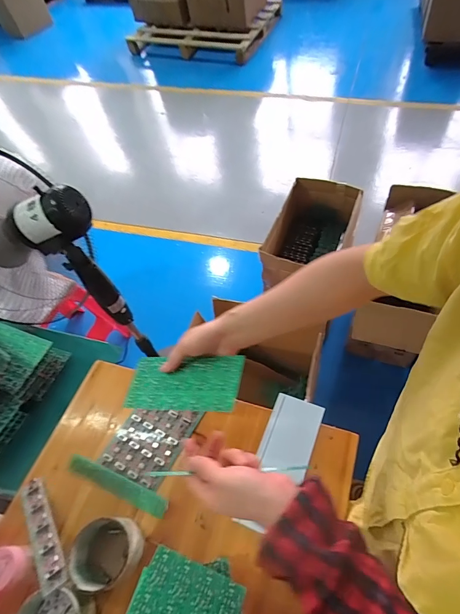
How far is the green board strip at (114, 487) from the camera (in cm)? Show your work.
Edges: (70, 462), (167, 510)
Actual size ≈ 16.5 cm
Size in the image = √((167 − 70)² + (510 − 462)²) = 108 px
Focal length ≈ 350 px
Depth = focal length × actual size ÷ size in the image = 350 × 16.5 ÷ 108 = 53.5 cm
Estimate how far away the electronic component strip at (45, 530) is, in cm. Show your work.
Edges: (30, 480), (56, 588)
Actual size ≈ 15.7 cm
Size in the image = √((56 − 30)² + (588 − 480)²) = 111 px
Depth = focal length × actual size ÷ size in the image = 350 × 15.7 ÷ 111 = 49.5 cm
